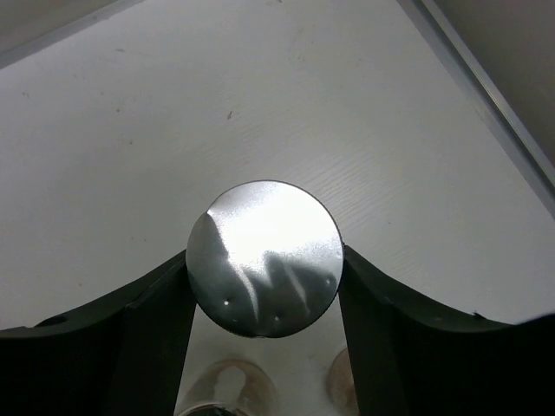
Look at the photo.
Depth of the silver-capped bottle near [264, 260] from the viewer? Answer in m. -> Estimated at 0.12 m.
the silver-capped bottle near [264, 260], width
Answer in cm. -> I'd say 5 cm.
